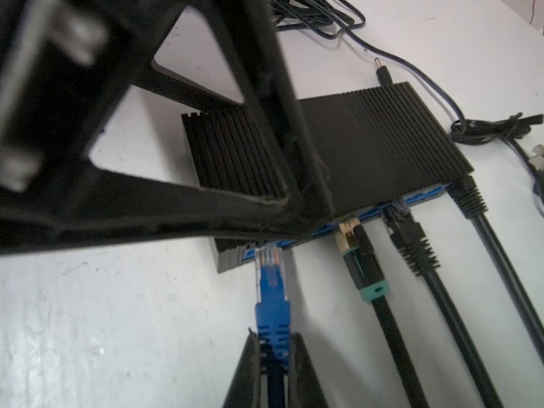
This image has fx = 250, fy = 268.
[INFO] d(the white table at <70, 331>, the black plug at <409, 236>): 15.0 cm
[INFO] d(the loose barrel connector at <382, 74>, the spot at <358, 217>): 12.9 cm
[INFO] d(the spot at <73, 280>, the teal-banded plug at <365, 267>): 12.4 cm
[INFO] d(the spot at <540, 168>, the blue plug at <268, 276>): 21.5 cm
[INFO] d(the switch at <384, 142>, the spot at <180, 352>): 13.3 cm
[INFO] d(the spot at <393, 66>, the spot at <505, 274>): 16.6 cm
